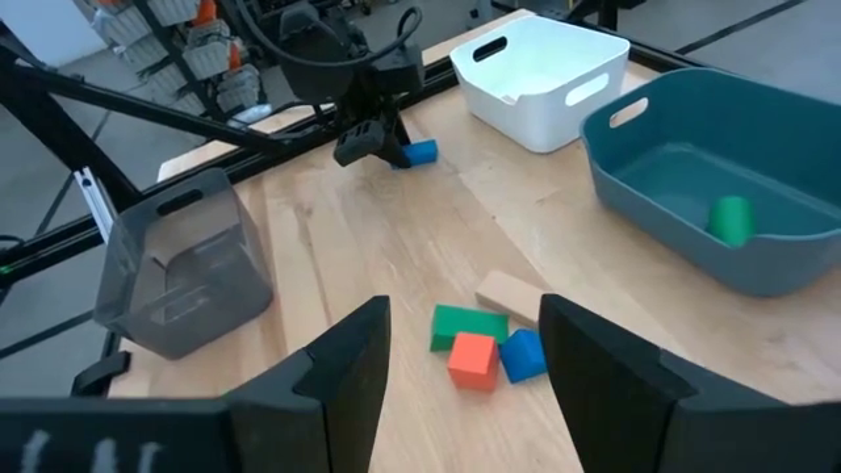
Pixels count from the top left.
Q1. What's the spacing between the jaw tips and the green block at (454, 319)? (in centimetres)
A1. about 23.8 centimetres

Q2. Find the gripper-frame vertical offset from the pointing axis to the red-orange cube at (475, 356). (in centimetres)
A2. down by 13.0 centimetres

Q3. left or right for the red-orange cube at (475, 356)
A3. right

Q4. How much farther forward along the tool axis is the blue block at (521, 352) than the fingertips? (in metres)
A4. about 0.164 metres

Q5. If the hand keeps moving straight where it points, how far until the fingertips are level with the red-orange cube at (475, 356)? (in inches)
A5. about 6.2 inches

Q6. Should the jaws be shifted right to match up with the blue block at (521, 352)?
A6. yep

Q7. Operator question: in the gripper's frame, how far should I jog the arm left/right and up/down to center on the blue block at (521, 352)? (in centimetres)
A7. right by 6.0 centimetres, down by 13.1 centimetres

